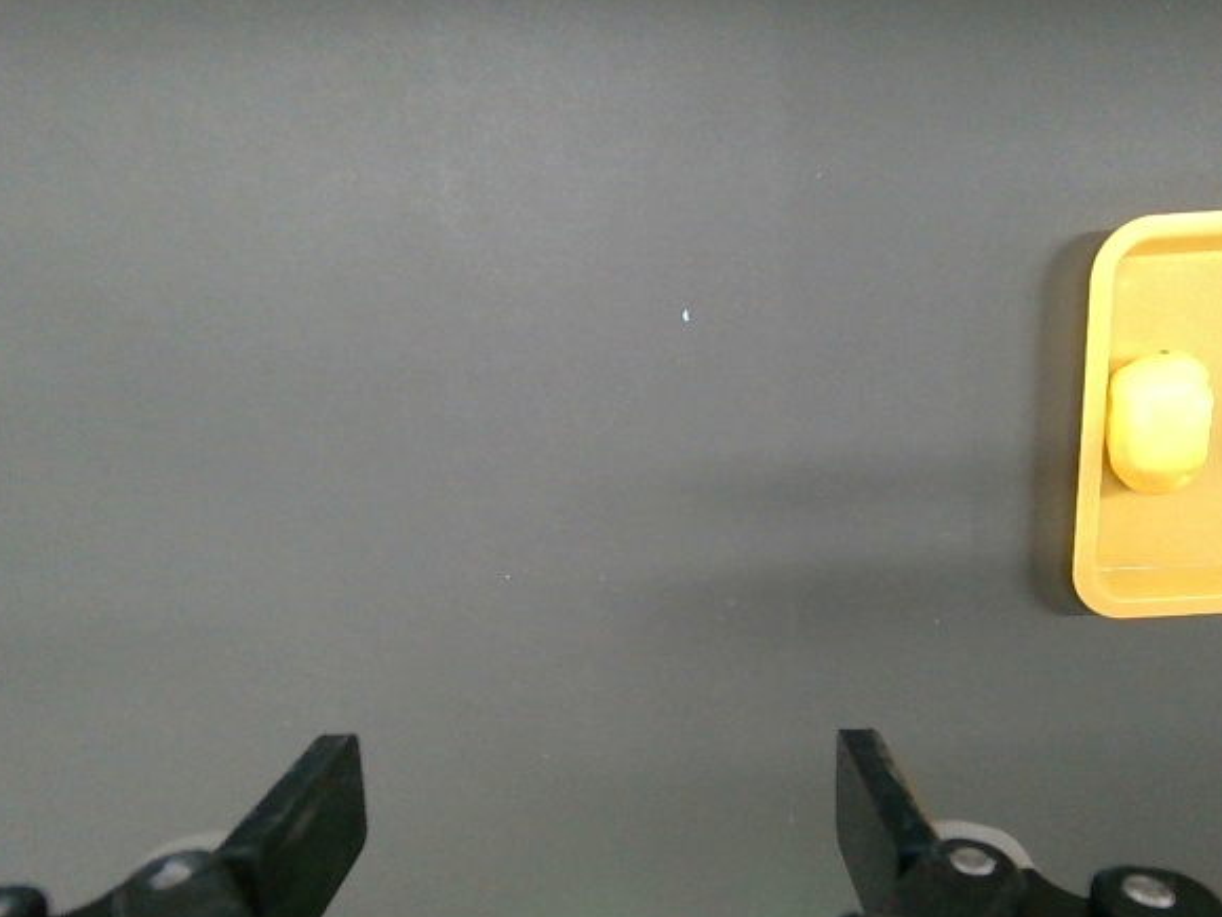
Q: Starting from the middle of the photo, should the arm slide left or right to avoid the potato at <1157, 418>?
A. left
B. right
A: A
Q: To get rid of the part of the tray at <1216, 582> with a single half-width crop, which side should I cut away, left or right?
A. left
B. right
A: B
